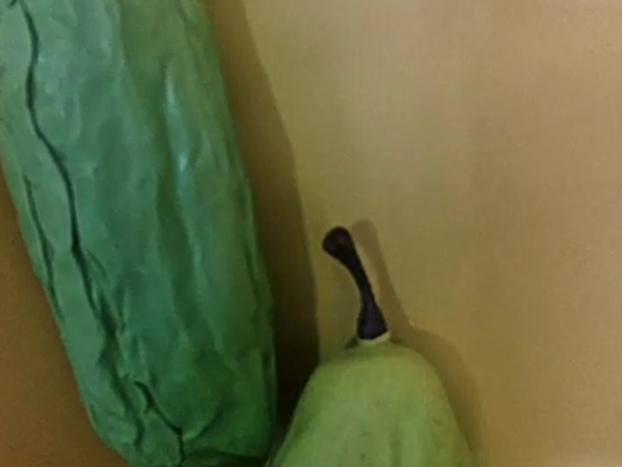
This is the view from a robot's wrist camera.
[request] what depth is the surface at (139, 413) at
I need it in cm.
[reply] 9.0 cm from the camera.
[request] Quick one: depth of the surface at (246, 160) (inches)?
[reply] Somewhere near 4.2 in.
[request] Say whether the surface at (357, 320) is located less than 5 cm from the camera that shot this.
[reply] No.
